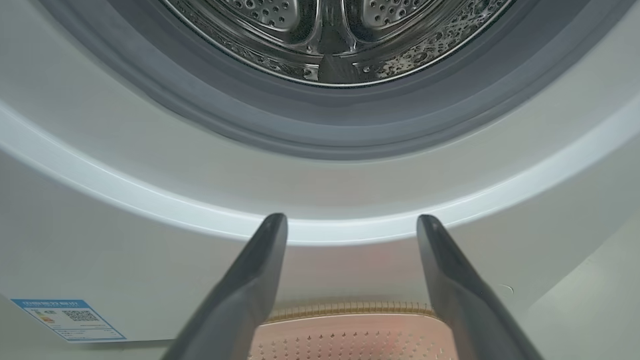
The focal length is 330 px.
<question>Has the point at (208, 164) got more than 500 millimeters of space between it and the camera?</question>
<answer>no</answer>
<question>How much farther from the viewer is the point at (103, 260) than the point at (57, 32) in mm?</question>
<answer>98 millimeters</answer>
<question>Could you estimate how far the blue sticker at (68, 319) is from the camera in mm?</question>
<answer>324 millimeters</answer>
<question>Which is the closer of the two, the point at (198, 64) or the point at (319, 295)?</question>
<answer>the point at (198, 64)</answer>
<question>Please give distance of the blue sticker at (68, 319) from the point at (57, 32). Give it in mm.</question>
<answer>280 millimeters</answer>
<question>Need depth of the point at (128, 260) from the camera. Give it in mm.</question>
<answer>258 millimeters</answer>
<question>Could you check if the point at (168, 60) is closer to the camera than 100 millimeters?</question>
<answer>no</answer>
